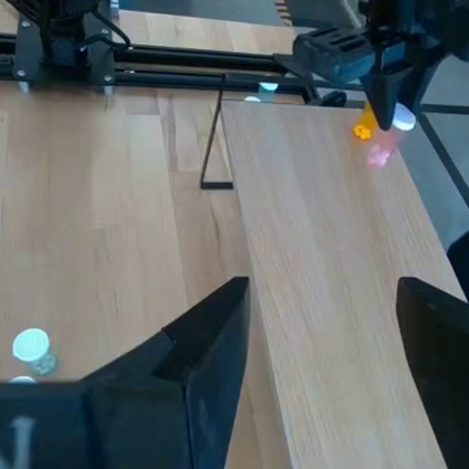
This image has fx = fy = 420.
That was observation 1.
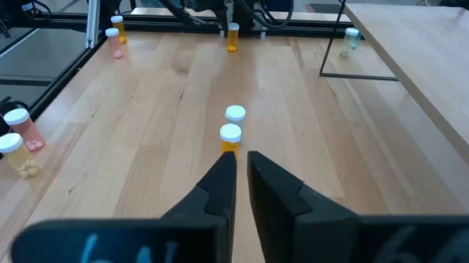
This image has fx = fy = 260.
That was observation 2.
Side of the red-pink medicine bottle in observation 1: right.
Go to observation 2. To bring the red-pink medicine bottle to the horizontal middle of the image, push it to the right.
